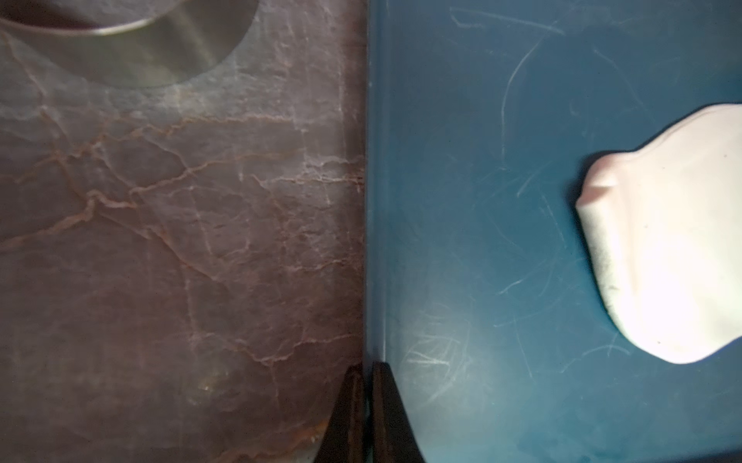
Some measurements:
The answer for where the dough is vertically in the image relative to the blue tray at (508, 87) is down.
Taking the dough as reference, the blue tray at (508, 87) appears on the left side in the photo.
